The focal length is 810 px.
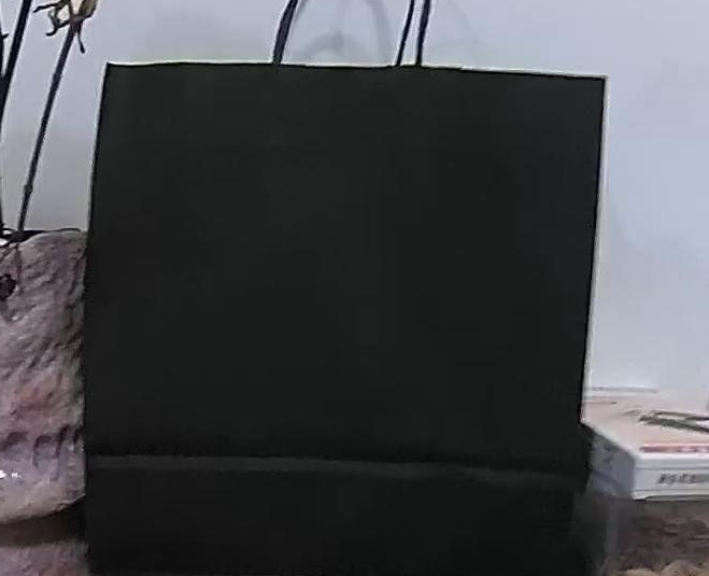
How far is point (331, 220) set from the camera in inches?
15.13

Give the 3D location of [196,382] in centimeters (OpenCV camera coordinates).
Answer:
(-7.8, 4.4, 38.6)

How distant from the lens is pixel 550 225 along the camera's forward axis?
37.6cm

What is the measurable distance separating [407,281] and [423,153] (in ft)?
0.206

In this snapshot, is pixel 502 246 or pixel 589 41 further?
pixel 589 41

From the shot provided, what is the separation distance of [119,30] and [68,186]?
0.103 metres

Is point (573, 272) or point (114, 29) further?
point (114, 29)

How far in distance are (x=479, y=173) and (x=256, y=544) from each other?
8.39 inches

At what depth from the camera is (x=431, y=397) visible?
38.4cm

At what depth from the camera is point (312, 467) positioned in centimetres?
38.6

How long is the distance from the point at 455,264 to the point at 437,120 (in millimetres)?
71

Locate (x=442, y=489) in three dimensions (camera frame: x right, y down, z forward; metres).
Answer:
(0.044, 0.099, 0.385)

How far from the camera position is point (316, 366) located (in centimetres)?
38.6

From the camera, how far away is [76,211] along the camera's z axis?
1.574 feet

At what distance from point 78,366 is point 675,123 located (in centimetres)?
38.9

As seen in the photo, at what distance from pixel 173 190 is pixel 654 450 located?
26.0cm

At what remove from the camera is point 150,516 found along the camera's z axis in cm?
38.5

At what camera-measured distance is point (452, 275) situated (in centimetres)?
38.2

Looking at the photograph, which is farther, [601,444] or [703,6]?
[703,6]

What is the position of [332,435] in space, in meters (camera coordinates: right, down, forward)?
(-0.011, 0.072, 0.387)

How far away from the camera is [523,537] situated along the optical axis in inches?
15.16
